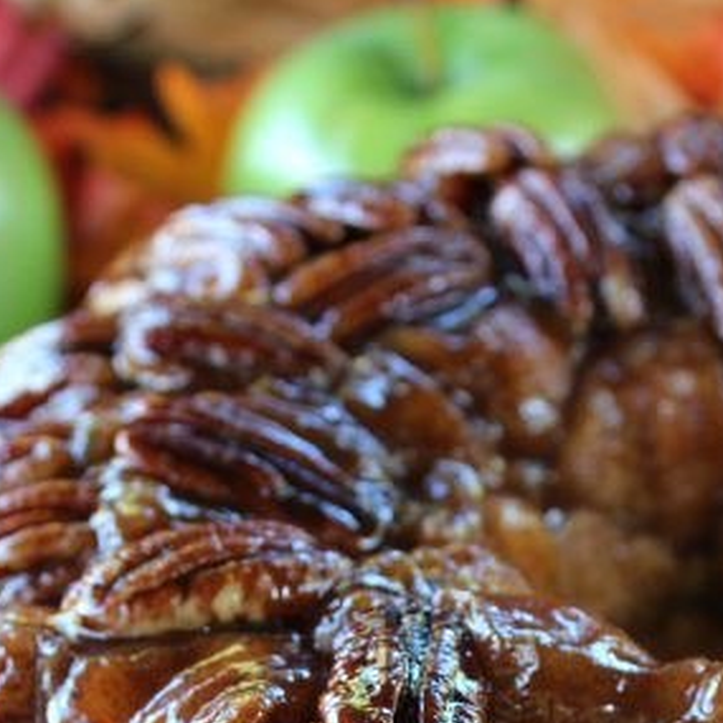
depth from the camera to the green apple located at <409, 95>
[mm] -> around 662 millimetres
